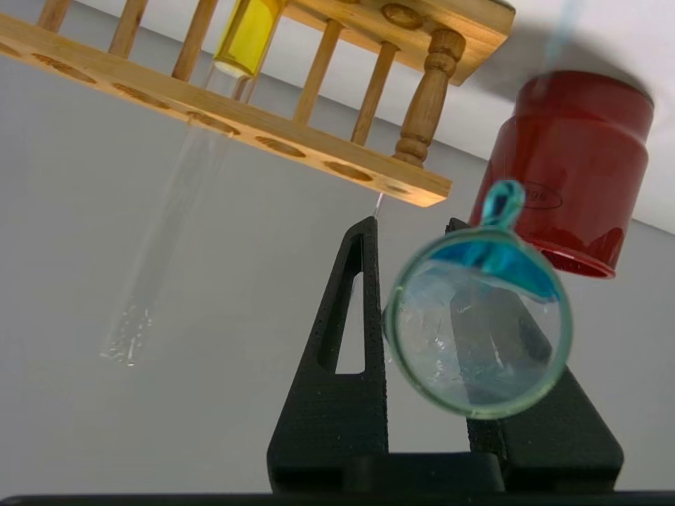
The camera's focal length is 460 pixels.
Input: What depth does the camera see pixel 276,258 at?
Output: around 40.0cm
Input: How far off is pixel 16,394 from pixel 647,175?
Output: around 51.1cm
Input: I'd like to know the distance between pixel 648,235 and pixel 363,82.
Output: around 33.0cm
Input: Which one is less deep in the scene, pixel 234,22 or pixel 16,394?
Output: pixel 234,22
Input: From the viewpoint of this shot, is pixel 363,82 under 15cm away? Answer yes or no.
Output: no
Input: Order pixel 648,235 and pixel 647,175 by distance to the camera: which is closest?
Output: pixel 647,175
